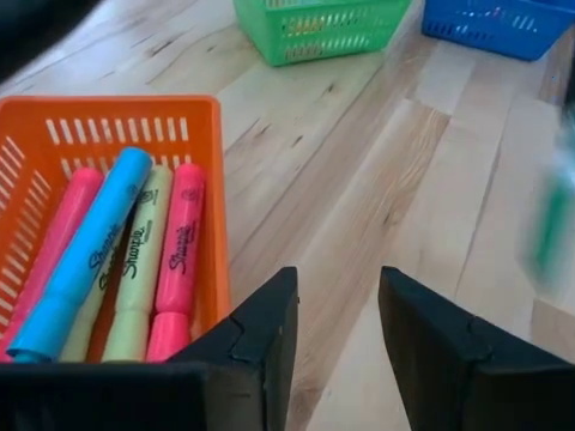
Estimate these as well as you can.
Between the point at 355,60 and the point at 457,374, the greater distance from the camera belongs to the point at 355,60.
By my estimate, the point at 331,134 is 296 mm from the camera.
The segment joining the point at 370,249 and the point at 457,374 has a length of 173 mm.
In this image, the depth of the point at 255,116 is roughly 302 mm.
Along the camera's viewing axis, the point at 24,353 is 149 mm out.
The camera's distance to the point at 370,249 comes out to 233 mm.
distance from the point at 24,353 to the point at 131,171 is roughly 98 mm
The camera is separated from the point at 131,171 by 210 mm.
